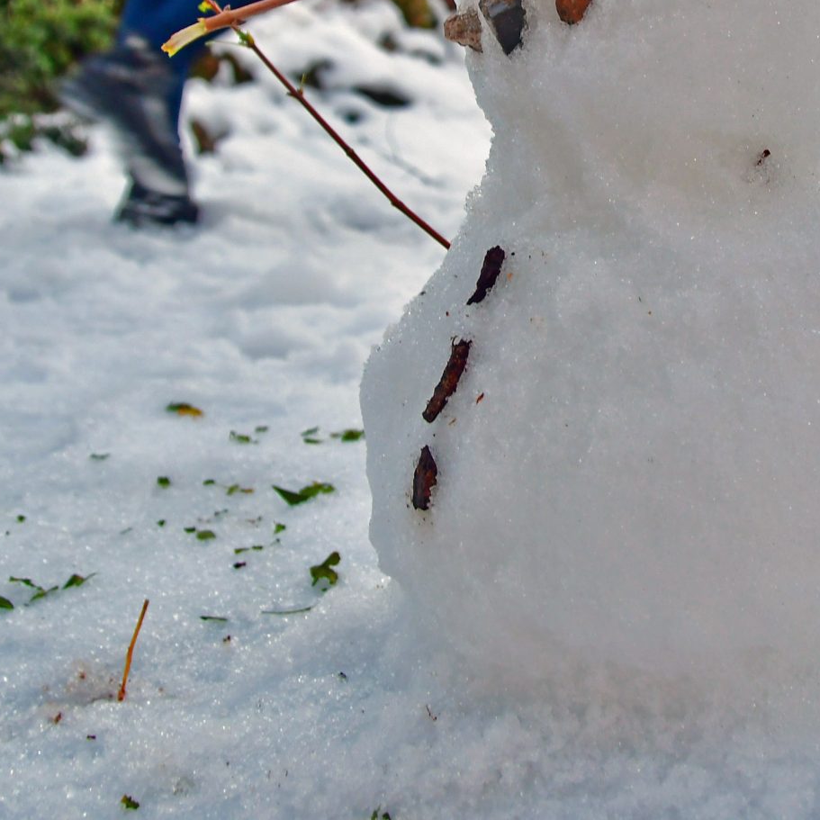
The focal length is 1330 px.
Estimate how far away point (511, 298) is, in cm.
88.9
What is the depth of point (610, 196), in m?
0.893
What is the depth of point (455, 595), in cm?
86.9
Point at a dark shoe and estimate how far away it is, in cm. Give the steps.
Position in the image: (132, 112)
Edge pixels: (103, 55), (193, 206)
Span in the image = sqrt((193 - 103)^2 + (206 - 55)^2) = 176 px
Physical span ≈ 27.0 cm
Depth = focal length * physical span / span in the image = 1330 * 27.0 / 176 = 204.0 cm
